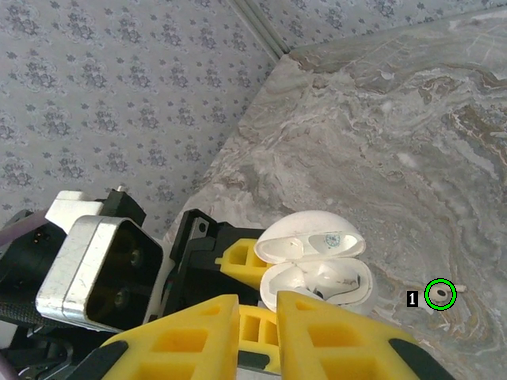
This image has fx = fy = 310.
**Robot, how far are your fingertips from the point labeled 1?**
About 10.7 inches.

